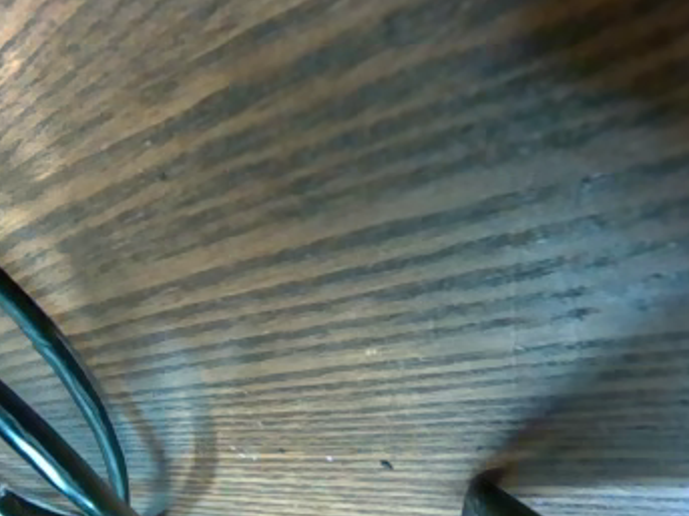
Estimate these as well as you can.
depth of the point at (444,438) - 9.2 cm
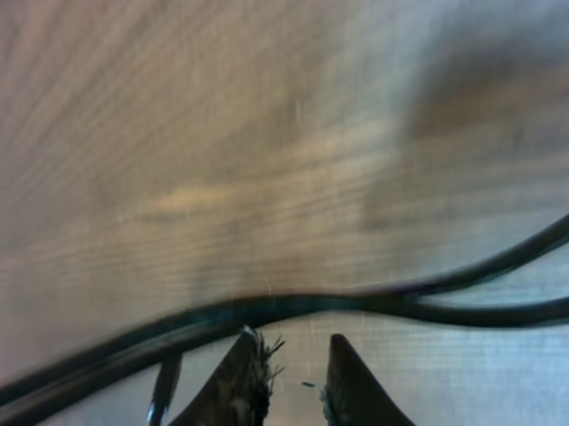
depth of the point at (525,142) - 12.1 cm
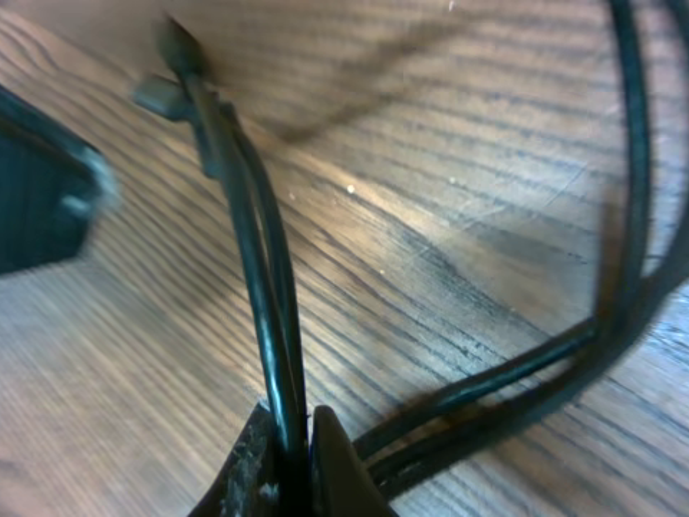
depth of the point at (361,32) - 14.2 cm
